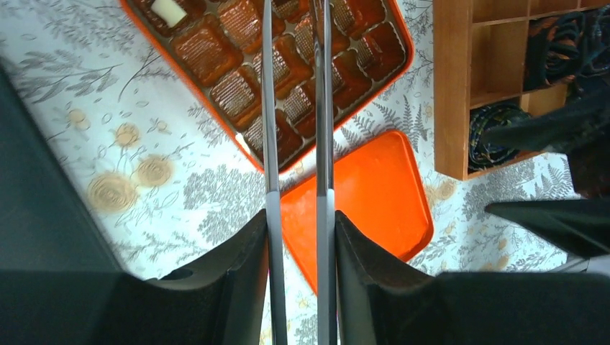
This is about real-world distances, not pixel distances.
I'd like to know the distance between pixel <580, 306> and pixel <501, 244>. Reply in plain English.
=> ~0.587 meters
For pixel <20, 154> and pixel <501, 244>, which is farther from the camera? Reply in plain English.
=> It's pixel <501, 244>.
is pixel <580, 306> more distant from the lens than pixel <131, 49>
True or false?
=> false
